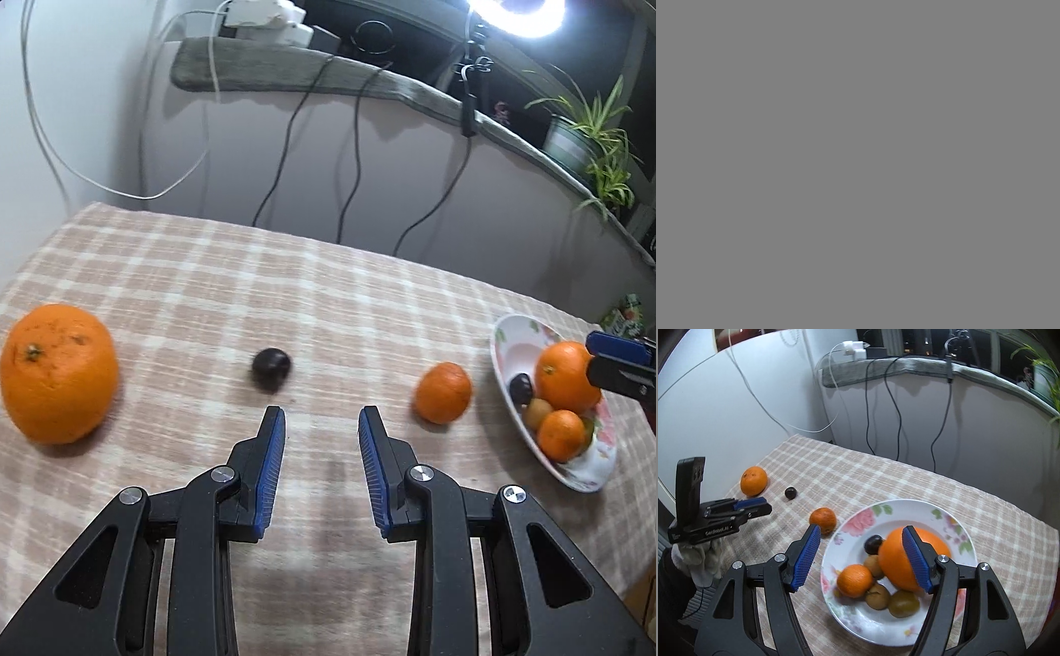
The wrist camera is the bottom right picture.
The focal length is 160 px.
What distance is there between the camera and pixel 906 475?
272 mm

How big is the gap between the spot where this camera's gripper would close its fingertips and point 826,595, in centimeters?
8.5

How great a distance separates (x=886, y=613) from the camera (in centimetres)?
12.6

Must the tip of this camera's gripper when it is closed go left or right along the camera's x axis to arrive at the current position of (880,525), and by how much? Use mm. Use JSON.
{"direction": "right", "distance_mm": 25}

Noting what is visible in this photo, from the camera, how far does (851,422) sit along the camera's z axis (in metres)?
0.53

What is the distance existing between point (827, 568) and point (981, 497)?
0.26 m

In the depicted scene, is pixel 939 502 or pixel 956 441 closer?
pixel 939 502

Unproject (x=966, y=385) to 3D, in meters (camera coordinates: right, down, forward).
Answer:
(0.240, -0.231, 0.229)

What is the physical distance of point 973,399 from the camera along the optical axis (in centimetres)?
24.2

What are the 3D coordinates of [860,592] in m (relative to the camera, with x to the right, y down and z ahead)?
(0.001, 0.100, 0.125)

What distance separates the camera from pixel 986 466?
1.068 feet

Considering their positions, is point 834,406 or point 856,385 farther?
point 834,406

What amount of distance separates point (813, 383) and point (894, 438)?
14.28 inches

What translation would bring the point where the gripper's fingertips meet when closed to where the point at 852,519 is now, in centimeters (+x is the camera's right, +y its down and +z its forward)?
(-0.9, 0.3, 6.4)

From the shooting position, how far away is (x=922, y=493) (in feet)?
0.79

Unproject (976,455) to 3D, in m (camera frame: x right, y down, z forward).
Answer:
(0.320, -0.088, 0.327)

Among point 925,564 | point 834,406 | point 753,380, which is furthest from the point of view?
point 834,406

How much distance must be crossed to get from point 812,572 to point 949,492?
244 millimetres

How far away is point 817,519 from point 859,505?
0.07 meters

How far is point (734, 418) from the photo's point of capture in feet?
0.97

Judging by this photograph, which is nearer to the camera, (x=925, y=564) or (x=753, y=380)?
(x=925, y=564)

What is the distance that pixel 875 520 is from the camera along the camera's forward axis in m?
0.20

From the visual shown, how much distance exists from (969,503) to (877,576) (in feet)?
0.60

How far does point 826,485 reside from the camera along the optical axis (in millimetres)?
289

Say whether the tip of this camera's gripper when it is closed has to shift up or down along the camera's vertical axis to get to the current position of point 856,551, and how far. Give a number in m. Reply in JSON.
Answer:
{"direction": "down", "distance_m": 0.042}

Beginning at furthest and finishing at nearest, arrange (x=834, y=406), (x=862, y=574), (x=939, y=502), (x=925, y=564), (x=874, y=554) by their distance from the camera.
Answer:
(x=834, y=406) → (x=939, y=502) → (x=874, y=554) → (x=862, y=574) → (x=925, y=564)

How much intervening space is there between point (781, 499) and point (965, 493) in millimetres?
346
